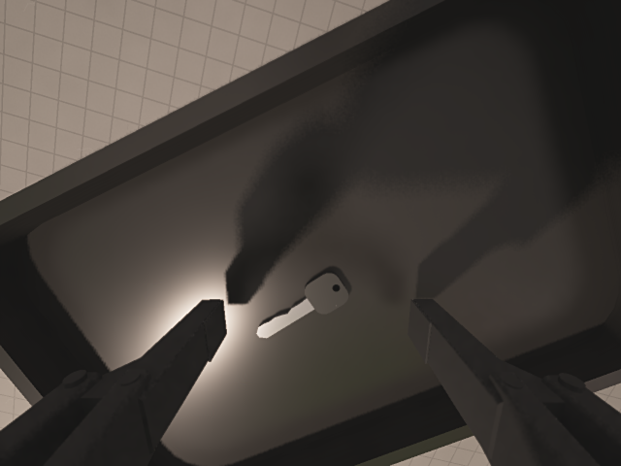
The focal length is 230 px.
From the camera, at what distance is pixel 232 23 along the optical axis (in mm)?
100

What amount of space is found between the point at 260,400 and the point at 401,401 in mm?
83

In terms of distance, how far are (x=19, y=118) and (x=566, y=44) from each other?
249 mm

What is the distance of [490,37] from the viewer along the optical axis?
0.324ft

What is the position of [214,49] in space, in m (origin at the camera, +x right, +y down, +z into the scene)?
(-0.043, -0.081, 0.101)

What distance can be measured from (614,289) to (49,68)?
0.299 m

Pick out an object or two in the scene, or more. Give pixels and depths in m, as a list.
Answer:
- tray (360, 189): 0.111 m
- key (312, 300): 0.118 m

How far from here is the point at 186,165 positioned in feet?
0.354

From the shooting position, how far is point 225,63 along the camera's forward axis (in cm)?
10.2

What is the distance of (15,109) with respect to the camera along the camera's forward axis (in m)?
0.105

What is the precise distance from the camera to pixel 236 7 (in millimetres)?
98

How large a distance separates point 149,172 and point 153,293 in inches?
2.45

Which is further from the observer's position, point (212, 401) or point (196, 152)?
point (212, 401)

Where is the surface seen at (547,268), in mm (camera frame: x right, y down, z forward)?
(124, 19, 119)

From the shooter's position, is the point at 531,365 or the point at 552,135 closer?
the point at 552,135

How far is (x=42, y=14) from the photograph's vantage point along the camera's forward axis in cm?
9.8

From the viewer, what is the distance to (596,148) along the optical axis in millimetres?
107
